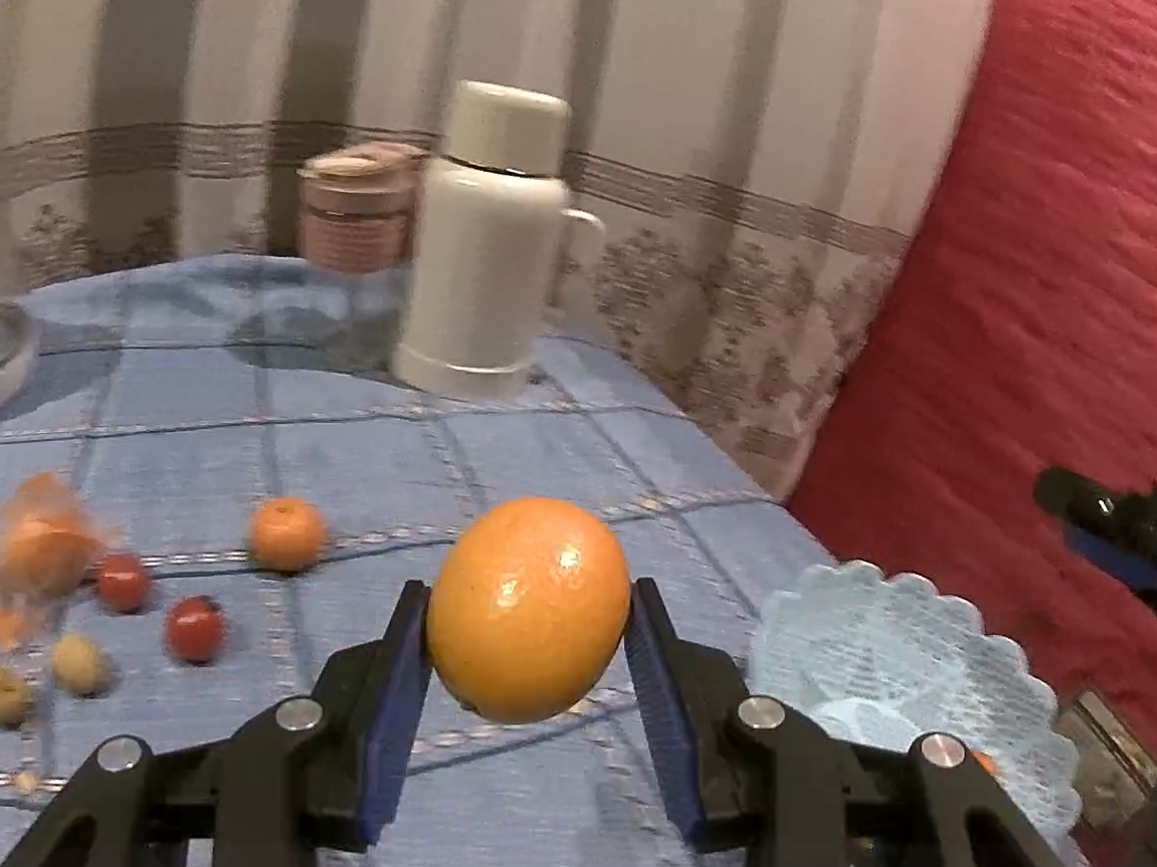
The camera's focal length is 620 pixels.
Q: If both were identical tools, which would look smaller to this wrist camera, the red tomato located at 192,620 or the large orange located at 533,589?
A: the red tomato
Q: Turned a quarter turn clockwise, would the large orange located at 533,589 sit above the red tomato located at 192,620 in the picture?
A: no
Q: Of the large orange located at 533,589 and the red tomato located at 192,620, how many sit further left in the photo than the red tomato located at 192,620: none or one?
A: none
